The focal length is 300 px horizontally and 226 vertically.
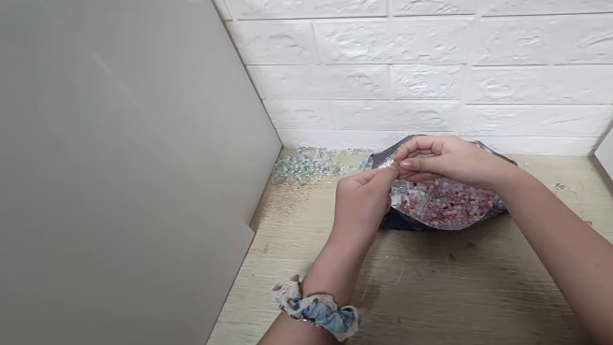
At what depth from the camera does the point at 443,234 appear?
1.165 feet

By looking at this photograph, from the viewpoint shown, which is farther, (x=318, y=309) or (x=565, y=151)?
(x=565, y=151)

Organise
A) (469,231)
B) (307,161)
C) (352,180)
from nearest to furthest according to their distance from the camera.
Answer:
(352,180) → (469,231) → (307,161)

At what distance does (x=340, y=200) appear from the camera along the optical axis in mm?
294

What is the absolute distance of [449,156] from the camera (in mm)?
273

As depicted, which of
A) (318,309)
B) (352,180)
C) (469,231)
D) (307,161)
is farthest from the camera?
(307,161)

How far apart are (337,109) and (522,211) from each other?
0.323 meters

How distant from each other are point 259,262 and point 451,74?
392 millimetres

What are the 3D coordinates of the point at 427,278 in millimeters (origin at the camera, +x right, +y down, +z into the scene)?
(131, 152, 324)

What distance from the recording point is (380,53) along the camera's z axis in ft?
1.158

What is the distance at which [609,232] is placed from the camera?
30.6 cm

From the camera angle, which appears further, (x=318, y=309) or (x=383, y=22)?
(x=383, y=22)

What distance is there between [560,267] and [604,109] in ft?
1.042

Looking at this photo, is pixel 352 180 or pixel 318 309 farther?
pixel 352 180

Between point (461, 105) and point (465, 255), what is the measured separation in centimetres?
26.6

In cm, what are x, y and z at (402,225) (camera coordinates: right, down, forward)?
(11.3, 8.3, 34.9)

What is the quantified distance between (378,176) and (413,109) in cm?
20.5

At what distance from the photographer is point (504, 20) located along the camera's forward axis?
27.2cm

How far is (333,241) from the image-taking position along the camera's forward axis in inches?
10.86

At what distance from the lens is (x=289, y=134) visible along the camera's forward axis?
0.550m

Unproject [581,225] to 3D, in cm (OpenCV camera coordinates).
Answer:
(23.1, 6.3, 21.8)

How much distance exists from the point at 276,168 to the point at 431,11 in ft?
1.237

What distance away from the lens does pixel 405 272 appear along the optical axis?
33.5 cm
